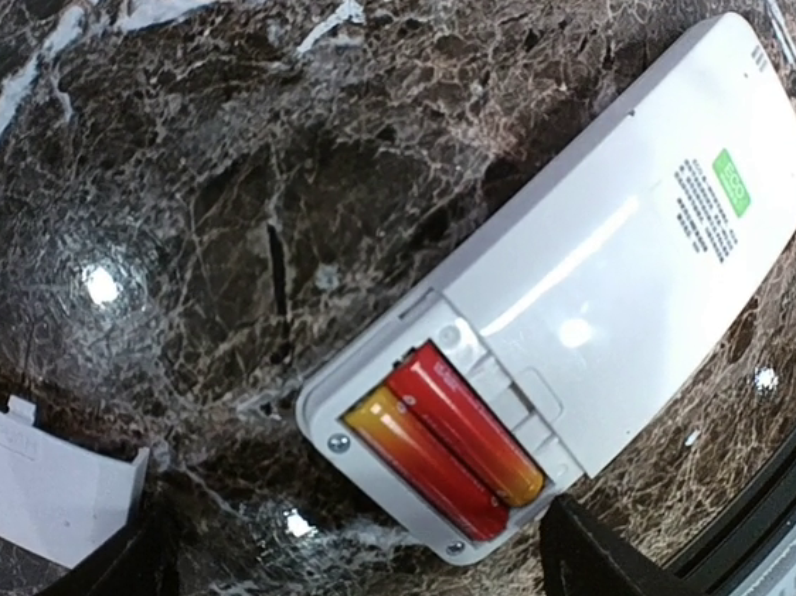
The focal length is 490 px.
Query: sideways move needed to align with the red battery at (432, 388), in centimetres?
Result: right: 1.2 centimetres
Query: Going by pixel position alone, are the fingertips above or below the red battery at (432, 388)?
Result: below
